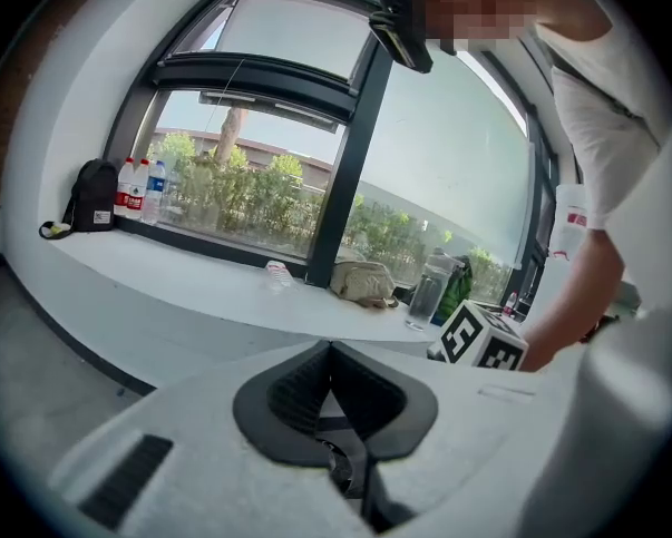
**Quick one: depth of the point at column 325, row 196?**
About 50.1 cm

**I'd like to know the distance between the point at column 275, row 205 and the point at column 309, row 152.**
About 23.3 cm

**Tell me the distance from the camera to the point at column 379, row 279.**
About 54.2 cm

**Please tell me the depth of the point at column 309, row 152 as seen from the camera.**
About 52.6 cm

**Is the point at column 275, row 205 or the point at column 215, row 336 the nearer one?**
The point at column 215, row 336

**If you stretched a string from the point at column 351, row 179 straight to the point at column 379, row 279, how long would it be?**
About 32.8 cm

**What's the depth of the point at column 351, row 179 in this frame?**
About 47.7 cm

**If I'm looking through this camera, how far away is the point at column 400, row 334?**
About 40.0 cm

